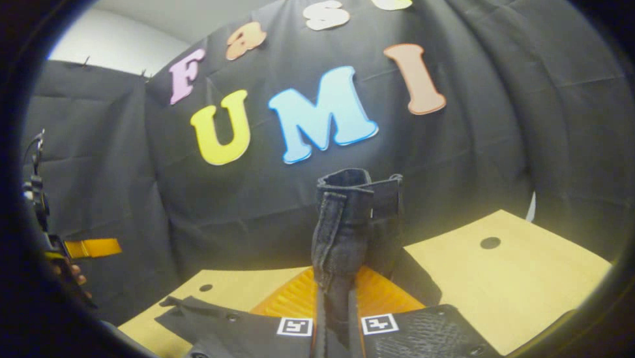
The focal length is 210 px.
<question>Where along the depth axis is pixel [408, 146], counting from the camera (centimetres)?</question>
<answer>About 61.5 centimetres.</answer>
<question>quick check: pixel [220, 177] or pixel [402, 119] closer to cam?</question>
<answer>Pixel [402, 119] is in front.</answer>
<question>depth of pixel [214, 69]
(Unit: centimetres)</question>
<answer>The depth is 75.7 centimetres.</answer>
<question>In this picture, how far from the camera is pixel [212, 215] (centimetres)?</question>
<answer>Roughly 82.0 centimetres.</answer>
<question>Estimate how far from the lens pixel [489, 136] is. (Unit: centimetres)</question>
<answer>I'd estimate 53.6 centimetres.</answer>
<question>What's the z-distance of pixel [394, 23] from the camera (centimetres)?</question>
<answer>The camera is 55.6 centimetres from pixel [394, 23].</answer>
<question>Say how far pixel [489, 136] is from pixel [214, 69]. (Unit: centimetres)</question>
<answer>Close to 119.5 centimetres.</answer>
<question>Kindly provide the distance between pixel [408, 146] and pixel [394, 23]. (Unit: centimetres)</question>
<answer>57.5 centimetres or so.</answer>
